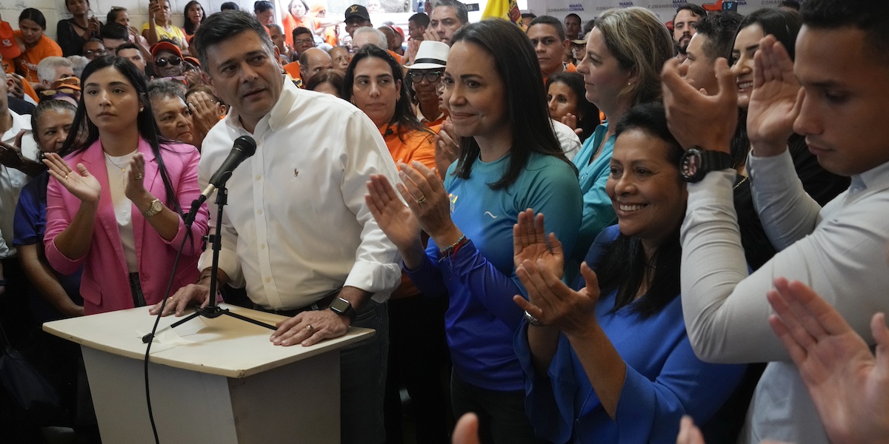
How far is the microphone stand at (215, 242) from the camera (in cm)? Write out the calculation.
Edges: (223, 185), (223, 315)
Real size across the line of sight ~ 34.7 cm
Size in the image = 315 - 185 = 130 px
Focal length ~ 690 px
Distance = focal length * real size / size in the image = 690 * 34.7 / 130 = 184.2 cm
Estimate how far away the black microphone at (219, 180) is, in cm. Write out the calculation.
Edges: (255, 141), (184, 219)
Real size across the line of sight ~ 26.5 cm
Size in the image = sqrt((255 - 184)**2 + (219 - 141)**2) = 105 px
Distance = focal length * real size / size in the image = 690 * 26.5 / 105 = 174.1 cm
